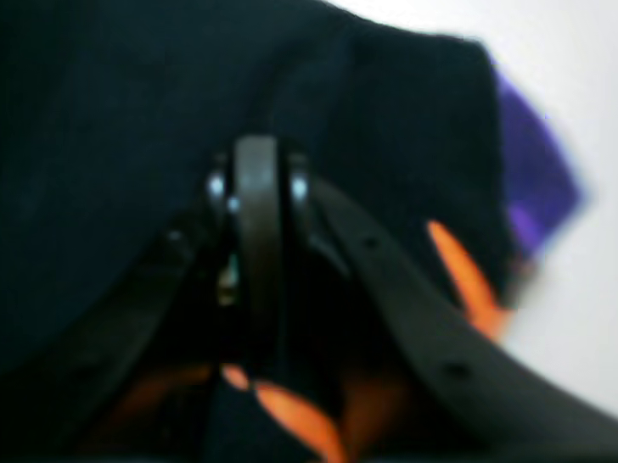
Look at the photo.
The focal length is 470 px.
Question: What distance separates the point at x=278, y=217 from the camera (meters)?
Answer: 0.099 m.

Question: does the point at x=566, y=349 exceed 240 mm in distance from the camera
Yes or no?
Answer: No.

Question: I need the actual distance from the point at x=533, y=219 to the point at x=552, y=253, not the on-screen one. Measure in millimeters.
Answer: 13 mm.

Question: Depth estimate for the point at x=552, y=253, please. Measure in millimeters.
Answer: 155 mm.

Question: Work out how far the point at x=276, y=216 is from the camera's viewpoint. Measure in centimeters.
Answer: 9.8 cm.

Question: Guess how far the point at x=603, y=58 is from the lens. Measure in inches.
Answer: 6.6 in.

